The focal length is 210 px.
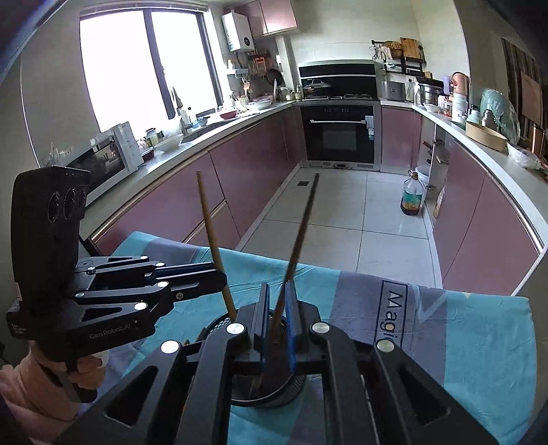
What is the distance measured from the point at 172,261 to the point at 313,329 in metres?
0.365

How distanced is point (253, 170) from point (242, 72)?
1.336 m

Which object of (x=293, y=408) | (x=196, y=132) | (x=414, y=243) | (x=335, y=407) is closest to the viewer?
(x=335, y=407)

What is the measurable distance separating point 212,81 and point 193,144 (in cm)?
144.1

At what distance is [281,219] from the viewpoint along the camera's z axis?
161.9cm

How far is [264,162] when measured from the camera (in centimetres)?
153.9

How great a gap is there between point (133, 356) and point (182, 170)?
78.7cm

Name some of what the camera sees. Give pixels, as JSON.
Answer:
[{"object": "dark chopstick", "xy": [301, 225]}]

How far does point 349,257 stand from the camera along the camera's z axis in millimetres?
1209

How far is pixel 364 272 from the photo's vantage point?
1.101 metres

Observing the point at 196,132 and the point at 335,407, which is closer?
the point at 335,407

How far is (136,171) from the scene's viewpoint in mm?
775

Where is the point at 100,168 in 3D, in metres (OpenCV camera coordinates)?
(-0.713, -0.278, 0.598)

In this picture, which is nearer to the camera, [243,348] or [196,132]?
[243,348]

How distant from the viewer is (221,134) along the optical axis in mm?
1028

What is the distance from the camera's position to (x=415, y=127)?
4.664 feet

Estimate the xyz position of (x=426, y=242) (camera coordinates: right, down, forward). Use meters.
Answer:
(1.006, 0.038, 1.142)

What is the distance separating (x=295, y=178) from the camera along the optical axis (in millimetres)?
2100
